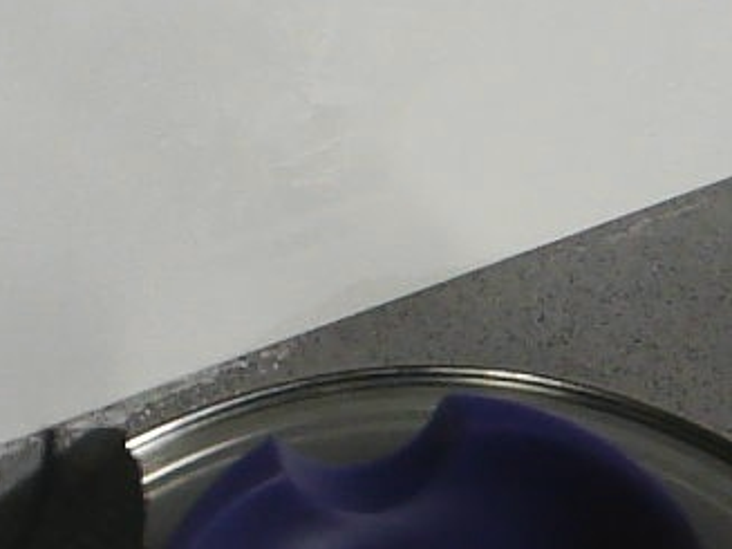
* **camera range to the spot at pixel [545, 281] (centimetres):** 47.9
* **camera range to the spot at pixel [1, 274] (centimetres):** 38.0
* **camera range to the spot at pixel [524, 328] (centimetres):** 45.6
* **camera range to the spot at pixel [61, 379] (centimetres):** 41.3
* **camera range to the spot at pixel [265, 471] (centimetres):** 13.4
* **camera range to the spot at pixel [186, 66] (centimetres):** 37.2
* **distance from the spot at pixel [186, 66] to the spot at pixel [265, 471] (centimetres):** 26.0
